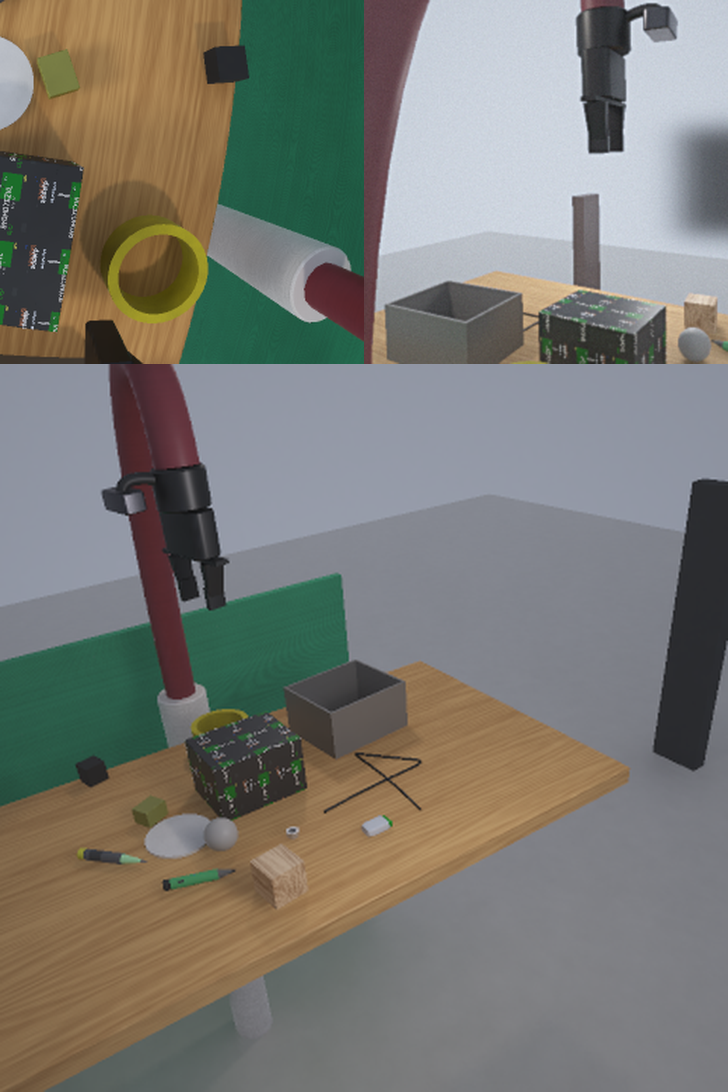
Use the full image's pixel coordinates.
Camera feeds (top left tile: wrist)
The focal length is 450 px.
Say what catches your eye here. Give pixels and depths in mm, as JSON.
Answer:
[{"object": "box", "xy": [2, 237], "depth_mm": 314}, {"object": "block", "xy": [58, 74], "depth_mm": 376}]

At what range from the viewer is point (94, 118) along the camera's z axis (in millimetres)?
415

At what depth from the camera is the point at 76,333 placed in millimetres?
431

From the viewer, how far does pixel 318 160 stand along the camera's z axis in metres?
0.800

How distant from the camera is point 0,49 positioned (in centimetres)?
37.6

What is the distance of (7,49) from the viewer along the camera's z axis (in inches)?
14.89

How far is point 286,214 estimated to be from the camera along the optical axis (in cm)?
87.7
